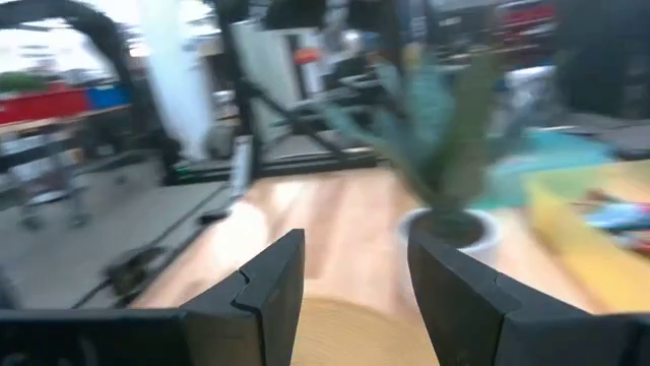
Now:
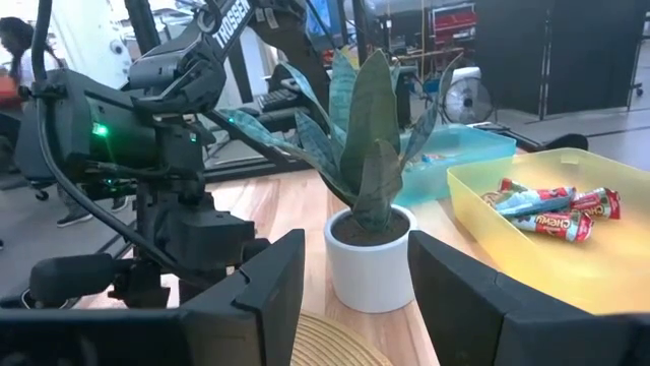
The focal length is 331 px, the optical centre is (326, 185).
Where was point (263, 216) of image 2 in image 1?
[328, 211]
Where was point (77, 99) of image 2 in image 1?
moved
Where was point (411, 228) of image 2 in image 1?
[492, 233]
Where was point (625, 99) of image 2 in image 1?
out of view
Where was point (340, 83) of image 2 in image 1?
[424, 81]
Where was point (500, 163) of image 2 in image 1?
[590, 171]
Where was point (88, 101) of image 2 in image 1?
moved
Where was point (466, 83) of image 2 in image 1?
[539, 84]
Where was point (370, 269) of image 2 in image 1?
hidden
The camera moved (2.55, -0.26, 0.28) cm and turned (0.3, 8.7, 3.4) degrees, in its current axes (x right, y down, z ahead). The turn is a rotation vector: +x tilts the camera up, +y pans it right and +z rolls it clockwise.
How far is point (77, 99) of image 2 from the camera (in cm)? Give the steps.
Same point in image 1: it moved, so can't triangulate
Depth by eye ≈ 21.0 cm
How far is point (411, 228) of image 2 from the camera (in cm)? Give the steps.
Same point in image 1: (492, 233)
Lens distortion: small
Without the rotation = (492, 233) rotated by (-0.3, -8.7, -3.4) degrees = (436, 224)
Disparity in x = 436 − 411 = 25 px
Pixels from centre = 436 − 326 = 110 px
Depth = (focal length × move right − pixels from centre × move ahead) ÷ disparity = (331 × 2.55 − 110 × 0.28) ÷ 25 = (844.05 − 30.8) ÷ 25 = 813.25 ÷ 25 = 32.5 cm
